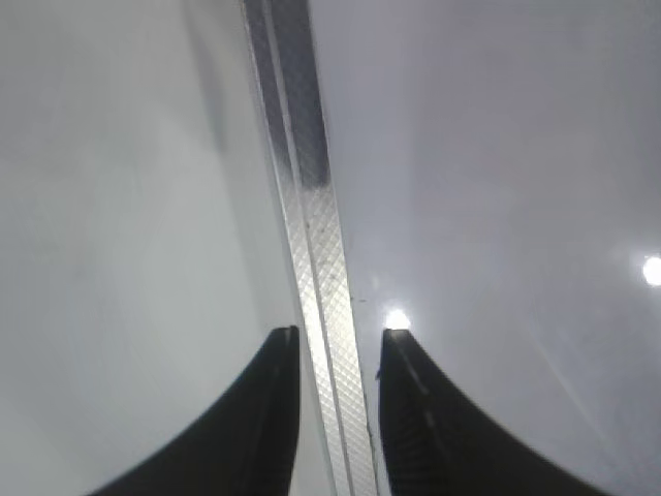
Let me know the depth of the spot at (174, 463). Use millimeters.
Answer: About 67 mm.
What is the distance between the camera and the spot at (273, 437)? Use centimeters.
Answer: About 7.8 cm.
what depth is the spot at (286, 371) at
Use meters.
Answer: About 0.095 m.
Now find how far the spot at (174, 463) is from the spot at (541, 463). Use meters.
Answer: About 0.049 m.
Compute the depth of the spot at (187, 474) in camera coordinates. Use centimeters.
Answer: About 6.5 cm.
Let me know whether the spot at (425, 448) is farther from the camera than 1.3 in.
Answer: Yes.
